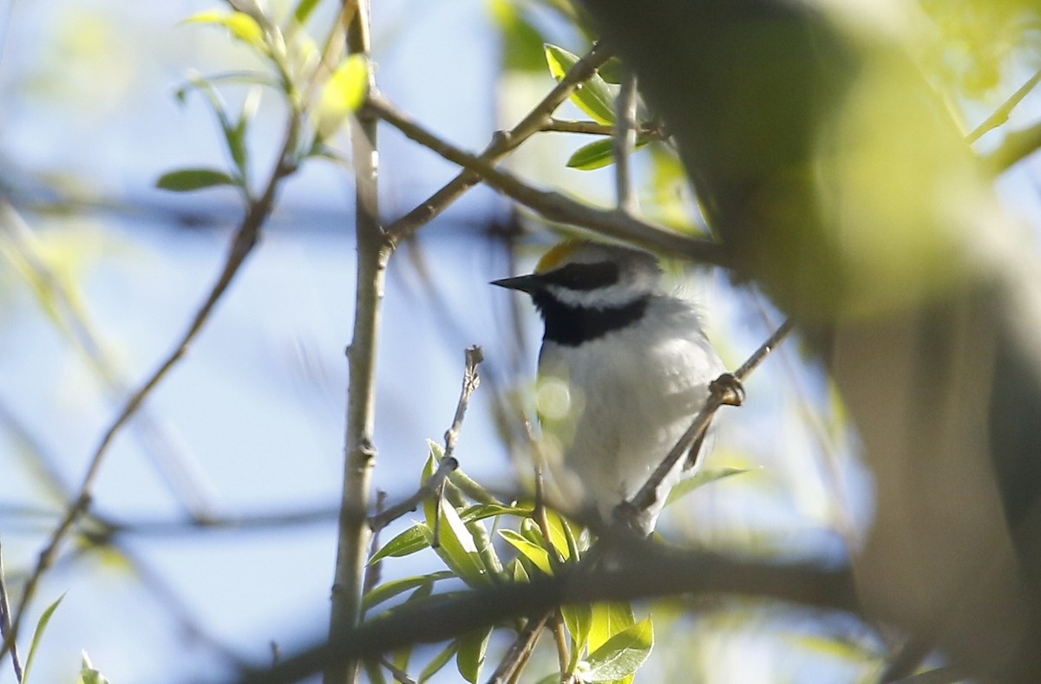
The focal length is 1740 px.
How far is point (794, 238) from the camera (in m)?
0.232
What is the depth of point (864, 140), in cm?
22.9
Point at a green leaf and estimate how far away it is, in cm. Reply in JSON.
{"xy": [401, 588], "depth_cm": 35.6}
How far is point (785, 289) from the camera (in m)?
0.233
